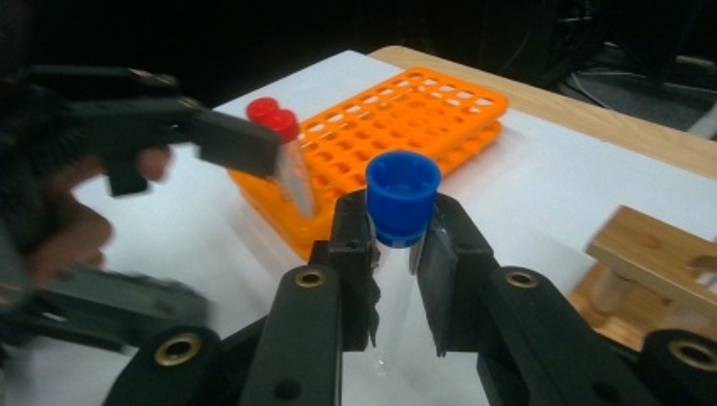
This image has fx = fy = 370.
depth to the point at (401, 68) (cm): 56.9
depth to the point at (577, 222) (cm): 28.6
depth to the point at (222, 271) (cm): 29.0
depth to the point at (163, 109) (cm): 15.4
